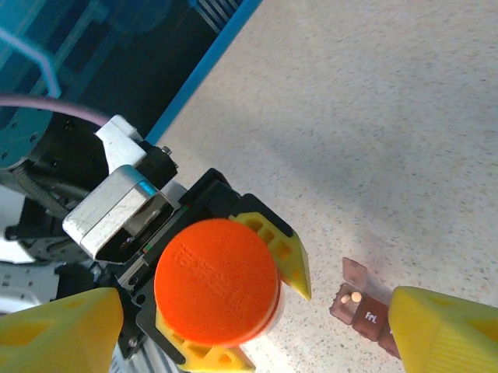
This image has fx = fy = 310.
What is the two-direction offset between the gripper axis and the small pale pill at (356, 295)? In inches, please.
right by 4.5 and down by 7.0
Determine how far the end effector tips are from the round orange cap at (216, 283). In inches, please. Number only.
1.2
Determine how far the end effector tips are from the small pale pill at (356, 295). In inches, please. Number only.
10.8
